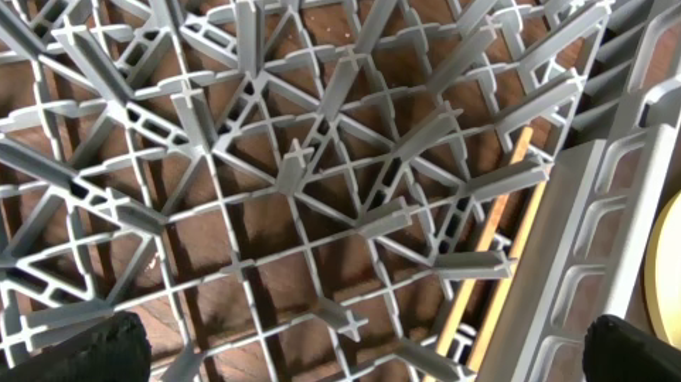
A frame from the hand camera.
How far is it from the spot at (358,50) over to the chopsticks located at (490,222)? (in cm) Digits only. 13.8
Give an estimate of the distance between the spot at (7,377) and the spot at (429,207). (in cm) Digits only. 23.4
Distance of the spot at (358,50) from the lens? (in cm) Digits only. 29.3
what is distance of the chopsticks located at (490,222) to the camera
(in cm) Digits only. 28.5
How distant is the spot at (680,193) from the spot at (17,178)? (in cm) Digits only. 41.7
In three-dimensional space, how far apart are the spot at (104,297) and the spot at (479,12)? (in cm) Digits only. 27.9
